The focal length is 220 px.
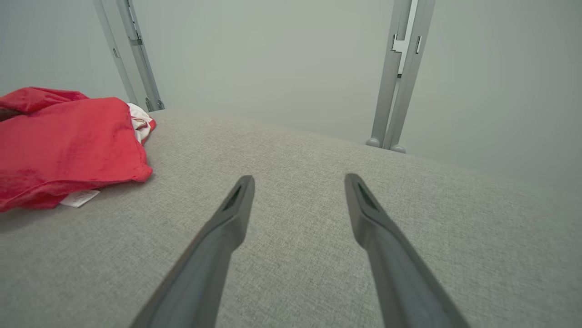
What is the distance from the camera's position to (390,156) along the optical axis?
1.014 feet

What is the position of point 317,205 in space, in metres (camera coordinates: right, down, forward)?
(0.025, 0.041, 0.213)

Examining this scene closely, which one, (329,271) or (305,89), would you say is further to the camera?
(305,89)

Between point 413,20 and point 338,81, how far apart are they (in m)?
0.209

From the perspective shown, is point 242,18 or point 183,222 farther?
point 242,18

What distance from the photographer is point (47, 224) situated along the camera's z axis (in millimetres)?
208

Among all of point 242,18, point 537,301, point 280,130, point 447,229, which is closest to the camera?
point 537,301

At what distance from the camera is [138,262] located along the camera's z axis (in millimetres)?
169

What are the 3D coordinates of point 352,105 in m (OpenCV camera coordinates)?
(0.172, -0.162, 0.627)

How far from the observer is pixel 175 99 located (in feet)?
3.342

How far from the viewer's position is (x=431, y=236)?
181 mm

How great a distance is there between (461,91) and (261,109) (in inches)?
22.40

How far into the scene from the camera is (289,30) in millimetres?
620

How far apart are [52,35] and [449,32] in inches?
44.70

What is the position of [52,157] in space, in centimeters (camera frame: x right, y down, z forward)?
(-25.3, -0.6, 22.7)

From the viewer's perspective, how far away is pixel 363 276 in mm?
153

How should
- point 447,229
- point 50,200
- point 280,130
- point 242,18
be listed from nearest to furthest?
1. point 447,229
2. point 50,200
3. point 280,130
4. point 242,18

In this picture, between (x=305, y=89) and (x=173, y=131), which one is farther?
(x=305, y=89)

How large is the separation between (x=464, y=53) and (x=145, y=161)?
0.607 m

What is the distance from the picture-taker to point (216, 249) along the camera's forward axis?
0.072m

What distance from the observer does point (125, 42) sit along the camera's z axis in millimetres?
872

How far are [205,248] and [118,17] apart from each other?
1.143 m

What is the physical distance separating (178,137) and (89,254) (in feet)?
0.707
